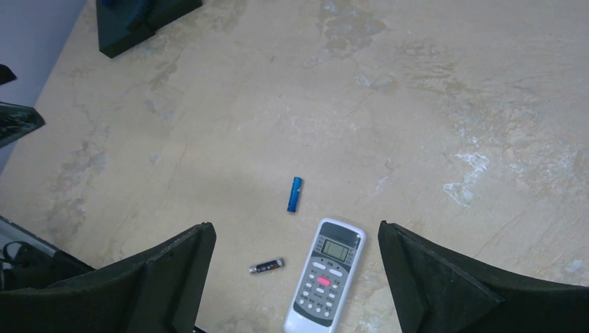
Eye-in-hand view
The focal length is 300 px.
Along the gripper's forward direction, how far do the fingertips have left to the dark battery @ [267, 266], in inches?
Approx. 3.1in.
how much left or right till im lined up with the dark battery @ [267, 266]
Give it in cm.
Roughly 3.6cm to the left.
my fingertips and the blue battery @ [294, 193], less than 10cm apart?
no
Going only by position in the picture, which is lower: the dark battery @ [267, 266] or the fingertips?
In the picture, the dark battery @ [267, 266] appears lower than the fingertips.
